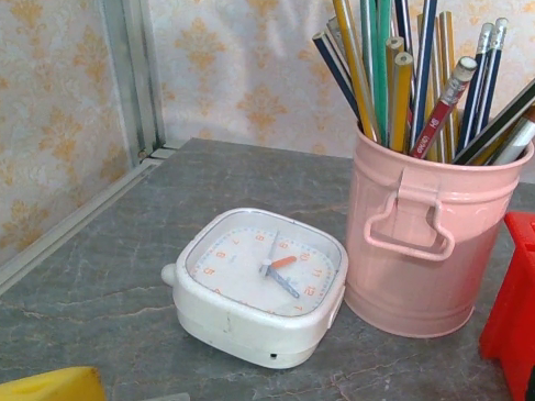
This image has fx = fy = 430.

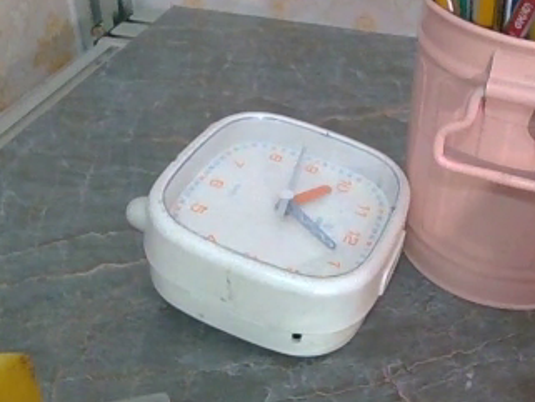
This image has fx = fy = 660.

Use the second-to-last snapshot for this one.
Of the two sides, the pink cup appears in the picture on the right.
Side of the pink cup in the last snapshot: right.
